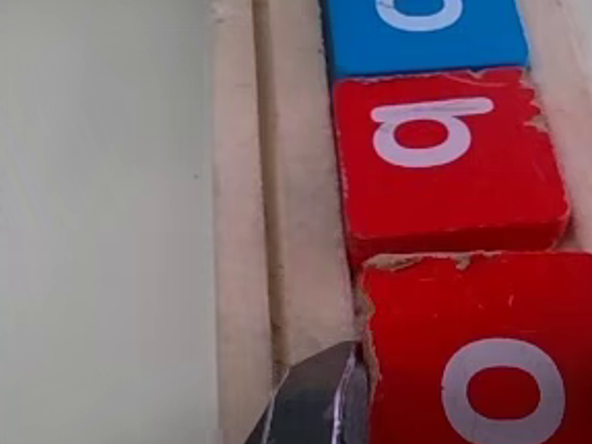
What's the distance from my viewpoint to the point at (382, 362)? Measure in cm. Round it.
9 cm
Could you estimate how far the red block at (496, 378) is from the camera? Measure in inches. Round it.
4 in
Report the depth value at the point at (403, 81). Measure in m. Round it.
0.13 m
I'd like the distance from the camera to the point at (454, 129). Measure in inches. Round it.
5 in
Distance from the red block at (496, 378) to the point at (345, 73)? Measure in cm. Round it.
6 cm
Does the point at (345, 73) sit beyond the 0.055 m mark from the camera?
Yep
